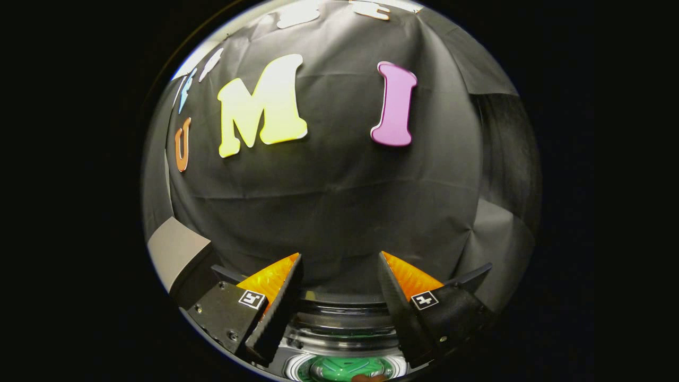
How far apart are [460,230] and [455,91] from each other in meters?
0.522

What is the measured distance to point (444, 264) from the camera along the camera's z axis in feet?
1.647

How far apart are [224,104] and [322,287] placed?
0.868 m

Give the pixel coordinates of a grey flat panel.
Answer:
(177, 250)

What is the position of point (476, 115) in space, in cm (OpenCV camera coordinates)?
(41.7, -28.3, 35.6)

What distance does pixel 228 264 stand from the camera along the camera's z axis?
0.595 meters

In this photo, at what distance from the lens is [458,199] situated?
0.442 m

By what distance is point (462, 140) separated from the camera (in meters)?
0.393

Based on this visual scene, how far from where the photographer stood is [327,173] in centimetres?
45.8

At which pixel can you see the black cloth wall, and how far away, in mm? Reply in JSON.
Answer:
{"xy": [339, 201], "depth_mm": 483}

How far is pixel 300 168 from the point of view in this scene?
45.5 cm

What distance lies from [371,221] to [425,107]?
1.378 feet

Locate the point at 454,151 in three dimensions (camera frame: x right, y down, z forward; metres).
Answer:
(0.319, -0.139, 0.407)

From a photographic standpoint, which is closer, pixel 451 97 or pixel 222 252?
pixel 451 97

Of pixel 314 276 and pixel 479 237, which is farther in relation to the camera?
pixel 314 276

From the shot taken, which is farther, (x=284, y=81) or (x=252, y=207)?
(x=252, y=207)

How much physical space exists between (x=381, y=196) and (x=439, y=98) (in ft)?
1.272

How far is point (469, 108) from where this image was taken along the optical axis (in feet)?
1.160

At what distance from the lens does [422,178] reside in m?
0.449
